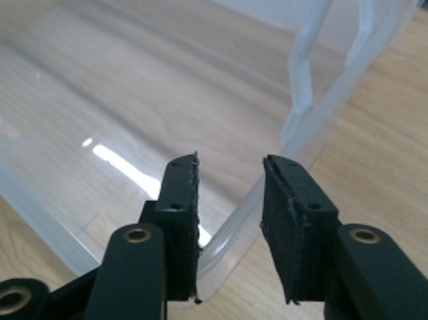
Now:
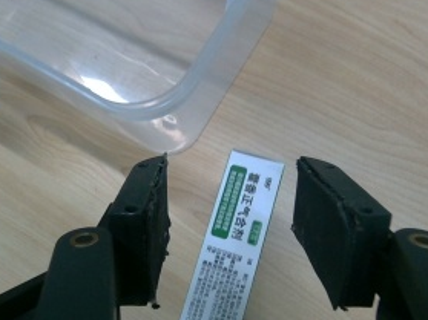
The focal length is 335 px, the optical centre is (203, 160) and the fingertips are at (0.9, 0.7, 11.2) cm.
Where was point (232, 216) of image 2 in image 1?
out of view
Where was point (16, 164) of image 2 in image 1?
out of view
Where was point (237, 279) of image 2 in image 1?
out of view
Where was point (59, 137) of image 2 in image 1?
[39, 256]
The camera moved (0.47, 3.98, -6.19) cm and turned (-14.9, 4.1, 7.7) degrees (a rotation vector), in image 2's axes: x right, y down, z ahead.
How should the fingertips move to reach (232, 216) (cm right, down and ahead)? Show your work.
Same point in image 1: out of view, so can't triangulate
Depth by eye ≈ 15.9 cm
Right of the camera = (x - centre x) × depth / focal length = (232 - 203) × 15.9 / 335 = 1.4 cm
Down from the camera = (y - centre y) × depth / focal length = (216 - 160) × 15.9 / 335 = 2.7 cm
From the fingertips = (right, down, depth) - fingertips = (1.4, 2.7, 15.9) - (0.9, 0.7, 11.2) = (0.5, 2.0, 4.7) cm
Between the fingers? no
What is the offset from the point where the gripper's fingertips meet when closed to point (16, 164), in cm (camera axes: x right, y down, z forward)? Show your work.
Same point in image 1: out of view, so can't triangulate
Depth by eye ≈ 27.4 cm
Right of the camera ≈ -15.5 cm
Down from the camera ≈ 0.3 cm
From the fingertips = (right, down, depth) - fingertips = (-15.5, 0.3, 27.4) - (0.9, 0.7, 11.2) = (-16.4, -0.4, 16.2) cm
Between the fingers? no
